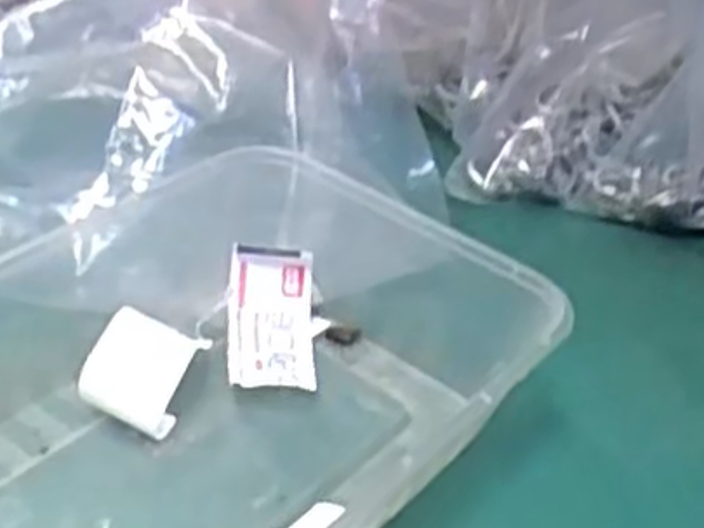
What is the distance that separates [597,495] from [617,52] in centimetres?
23.1

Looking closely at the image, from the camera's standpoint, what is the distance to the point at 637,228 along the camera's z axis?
0.523 metres

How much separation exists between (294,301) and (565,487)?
117 mm

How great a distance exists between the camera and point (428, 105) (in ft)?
1.923

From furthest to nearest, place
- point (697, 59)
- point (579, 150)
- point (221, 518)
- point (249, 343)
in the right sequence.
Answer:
point (579, 150)
point (697, 59)
point (249, 343)
point (221, 518)

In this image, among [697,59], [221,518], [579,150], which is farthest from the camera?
[579,150]

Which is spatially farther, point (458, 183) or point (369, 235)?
point (458, 183)

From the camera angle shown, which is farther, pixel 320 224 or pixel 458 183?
pixel 458 183

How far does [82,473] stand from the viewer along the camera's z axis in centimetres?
35.6

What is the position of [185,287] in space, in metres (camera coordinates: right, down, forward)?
(-0.065, 0.009, 0.447)

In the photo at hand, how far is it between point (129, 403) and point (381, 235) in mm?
120

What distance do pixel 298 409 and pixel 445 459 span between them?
2.03 inches

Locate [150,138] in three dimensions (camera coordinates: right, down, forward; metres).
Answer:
(-0.074, -0.046, 0.423)

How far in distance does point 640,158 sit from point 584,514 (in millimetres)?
218

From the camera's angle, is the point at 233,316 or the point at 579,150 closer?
the point at 233,316

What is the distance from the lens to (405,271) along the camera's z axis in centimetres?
45.3

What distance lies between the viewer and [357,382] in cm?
41.2

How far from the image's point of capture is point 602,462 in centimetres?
39.3

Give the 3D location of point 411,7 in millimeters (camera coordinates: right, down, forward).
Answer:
(28, -121, 555)

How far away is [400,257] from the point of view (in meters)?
0.446

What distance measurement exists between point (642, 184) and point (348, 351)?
175mm

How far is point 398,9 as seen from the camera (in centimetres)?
55.6

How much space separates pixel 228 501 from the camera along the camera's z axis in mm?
350
